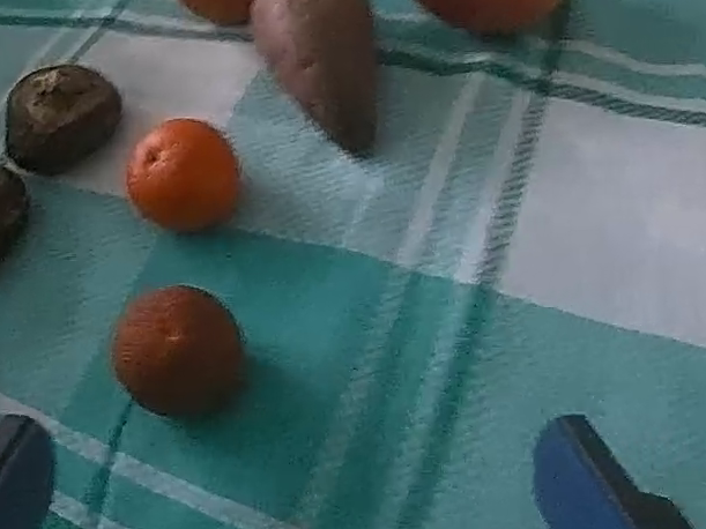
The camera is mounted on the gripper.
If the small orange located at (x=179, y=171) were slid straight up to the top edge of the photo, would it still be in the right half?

No

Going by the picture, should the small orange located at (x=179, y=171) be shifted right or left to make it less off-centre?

Right

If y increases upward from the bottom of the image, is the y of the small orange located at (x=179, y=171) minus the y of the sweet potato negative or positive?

Negative

